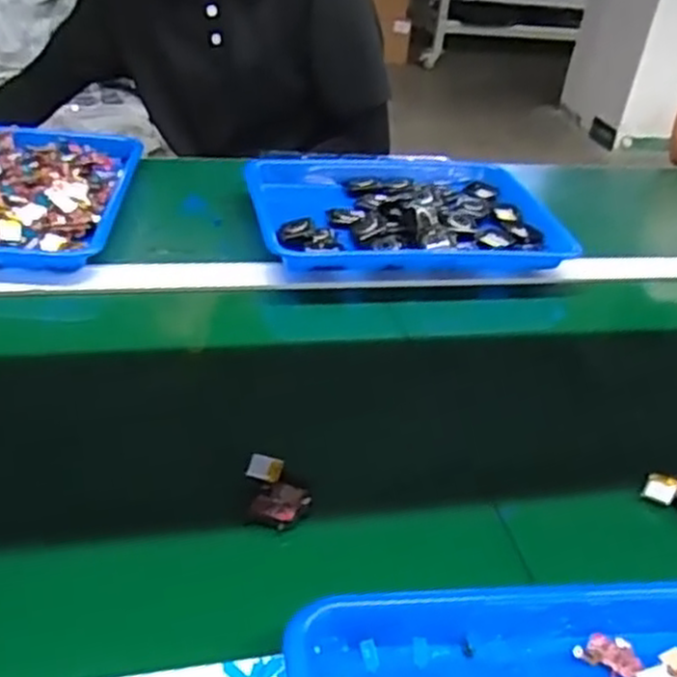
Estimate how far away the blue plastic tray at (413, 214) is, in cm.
85.6
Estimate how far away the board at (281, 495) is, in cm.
51.6
